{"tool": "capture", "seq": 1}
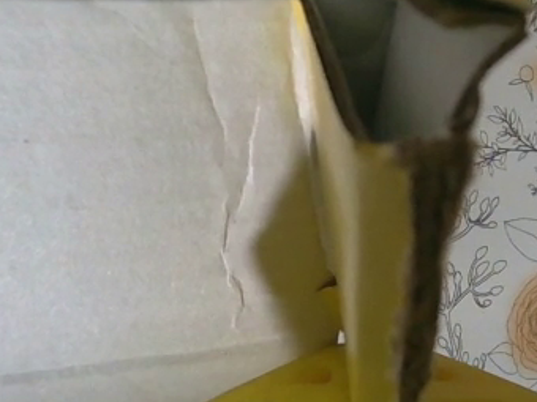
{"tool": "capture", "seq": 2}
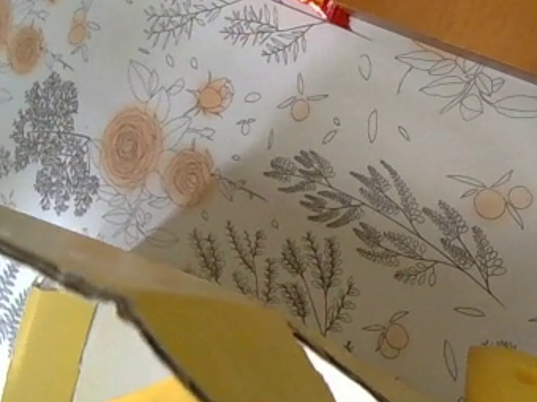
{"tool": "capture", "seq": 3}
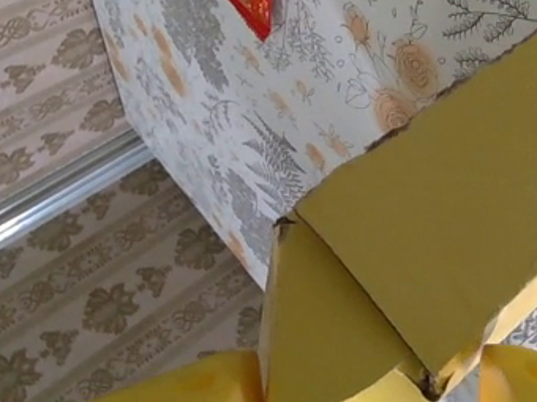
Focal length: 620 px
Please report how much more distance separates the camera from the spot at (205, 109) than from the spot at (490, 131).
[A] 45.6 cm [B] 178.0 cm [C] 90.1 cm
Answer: [A] 45.6 cm
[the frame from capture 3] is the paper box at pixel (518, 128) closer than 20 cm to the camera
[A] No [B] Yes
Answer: [B] Yes
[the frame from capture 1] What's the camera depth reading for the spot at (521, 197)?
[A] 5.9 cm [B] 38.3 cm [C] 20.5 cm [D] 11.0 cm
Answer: [C] 20.5 cm
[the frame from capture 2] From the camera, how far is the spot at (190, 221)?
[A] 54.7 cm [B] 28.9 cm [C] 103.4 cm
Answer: [B] 28.9 cm
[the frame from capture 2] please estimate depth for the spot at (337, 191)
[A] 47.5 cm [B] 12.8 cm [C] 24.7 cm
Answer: [C] 24.7 cm
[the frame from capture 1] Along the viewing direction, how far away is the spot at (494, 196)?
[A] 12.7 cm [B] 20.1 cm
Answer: [B] 20.1 cm
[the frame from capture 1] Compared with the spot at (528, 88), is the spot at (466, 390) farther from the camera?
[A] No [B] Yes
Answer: [A] No
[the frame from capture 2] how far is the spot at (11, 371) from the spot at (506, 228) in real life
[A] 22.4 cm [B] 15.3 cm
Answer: [A] 22.4 cm
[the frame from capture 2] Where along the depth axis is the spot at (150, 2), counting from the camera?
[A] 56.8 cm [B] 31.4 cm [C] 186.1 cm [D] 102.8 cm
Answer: [B] 31.4 cm
